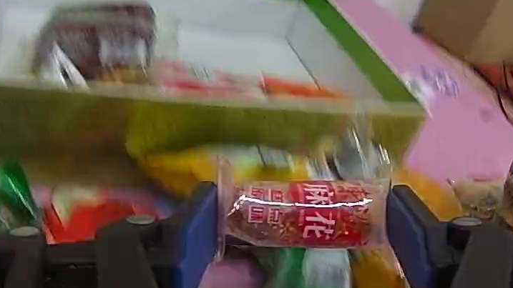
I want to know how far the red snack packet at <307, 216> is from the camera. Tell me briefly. The camera sees the red snack packet at <307, 216> at a depth of 13.6 cm.
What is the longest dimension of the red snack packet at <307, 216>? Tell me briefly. At its longest, the red snack packet at <307, 216> measures roughly 3.8 cm.
